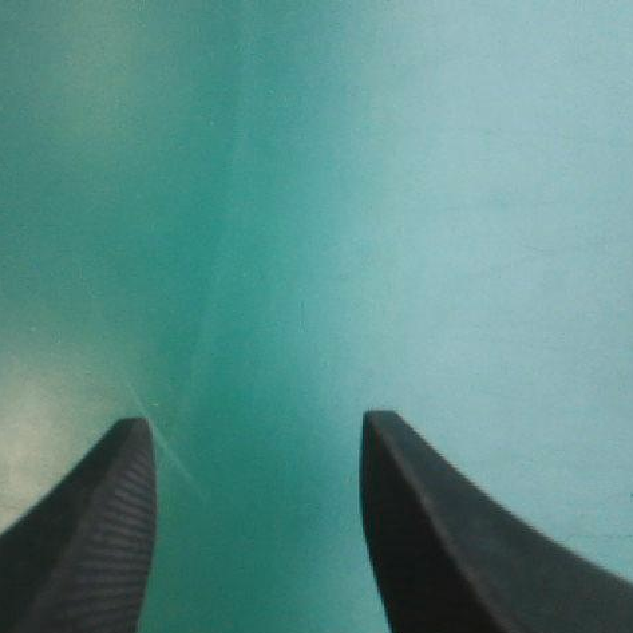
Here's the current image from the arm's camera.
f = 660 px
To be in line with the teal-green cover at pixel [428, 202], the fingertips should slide 0.07 meters to the right.
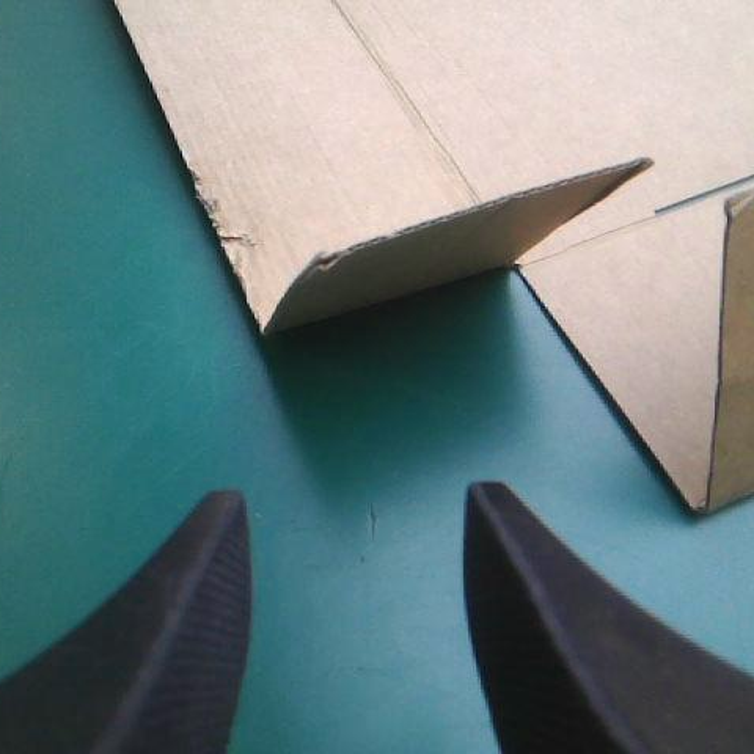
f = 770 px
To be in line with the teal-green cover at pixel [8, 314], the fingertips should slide 0.12 meters to the left.
